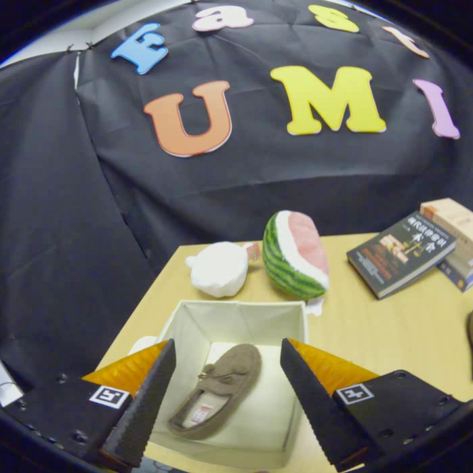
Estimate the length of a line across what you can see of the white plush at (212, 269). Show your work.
Physical span ~ 13.5 cm
Endpoints: (191, 269), (247, 269)
Span in pixels = 247 - 191 = 56 px
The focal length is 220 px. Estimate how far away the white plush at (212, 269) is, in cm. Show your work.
Distance = focal length * physical span / span in pixels = 220 * 13.5 / 56 = 53.0 cm
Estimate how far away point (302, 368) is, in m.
0.10
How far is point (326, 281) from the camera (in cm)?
41.6
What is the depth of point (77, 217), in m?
0.70
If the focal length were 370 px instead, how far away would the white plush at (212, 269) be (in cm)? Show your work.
Distance = focal length * physical span / span in pixels = 370 * 13.5 / 56 = 89.2 cm
